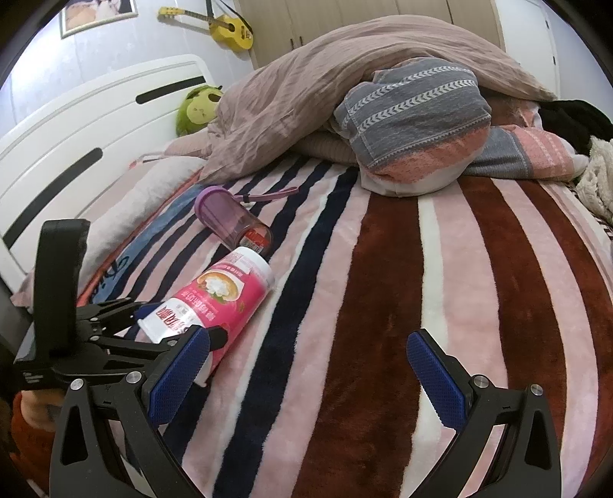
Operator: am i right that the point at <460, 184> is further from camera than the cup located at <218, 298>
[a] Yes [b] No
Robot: [a]
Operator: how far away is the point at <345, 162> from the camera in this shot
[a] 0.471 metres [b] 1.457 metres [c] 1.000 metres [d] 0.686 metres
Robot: [a]
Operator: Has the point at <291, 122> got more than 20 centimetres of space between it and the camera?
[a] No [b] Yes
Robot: [b]
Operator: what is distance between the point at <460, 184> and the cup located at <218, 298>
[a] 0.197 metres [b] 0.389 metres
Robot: [b]
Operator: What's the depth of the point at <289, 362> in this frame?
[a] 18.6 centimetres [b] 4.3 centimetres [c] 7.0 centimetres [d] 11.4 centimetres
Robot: [a]
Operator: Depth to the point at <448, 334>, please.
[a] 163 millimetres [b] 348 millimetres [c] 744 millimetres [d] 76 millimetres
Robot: [a]
